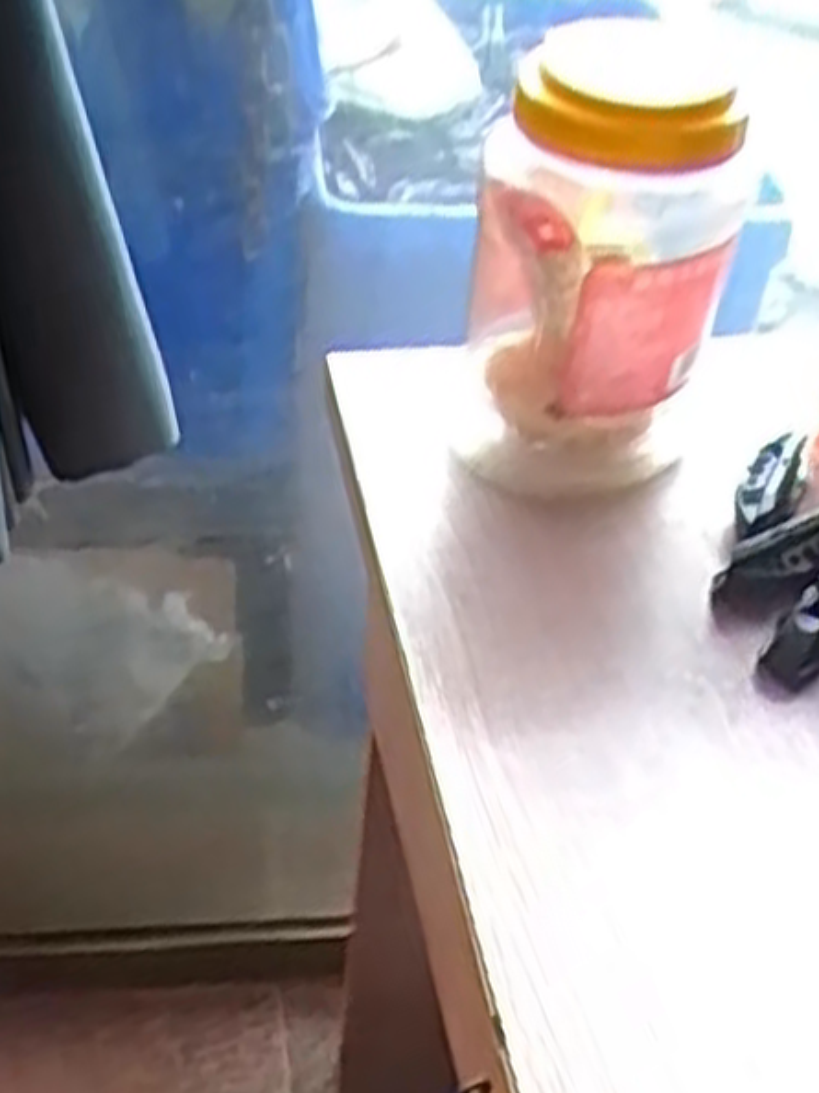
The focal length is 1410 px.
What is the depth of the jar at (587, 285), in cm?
55.6
